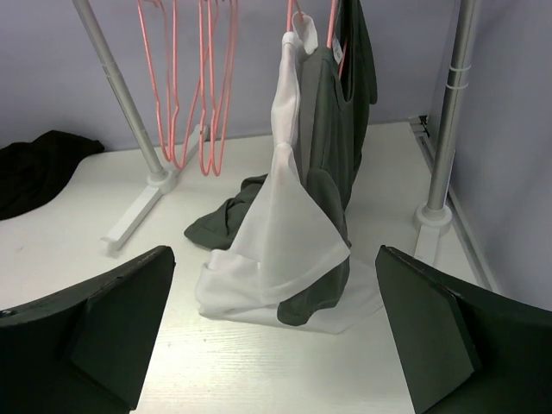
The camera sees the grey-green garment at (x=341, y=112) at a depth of 14.8 inches.
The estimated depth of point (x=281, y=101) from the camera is 11.6 inches.
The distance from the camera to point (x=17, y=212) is 28.8 inches.
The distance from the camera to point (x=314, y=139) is 12.2 inches.
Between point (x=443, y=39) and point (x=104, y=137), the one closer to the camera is point (x=443, y=39).
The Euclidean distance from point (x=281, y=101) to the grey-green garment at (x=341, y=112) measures 4.2 inches.
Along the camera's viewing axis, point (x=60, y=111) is 31.4 inches out.
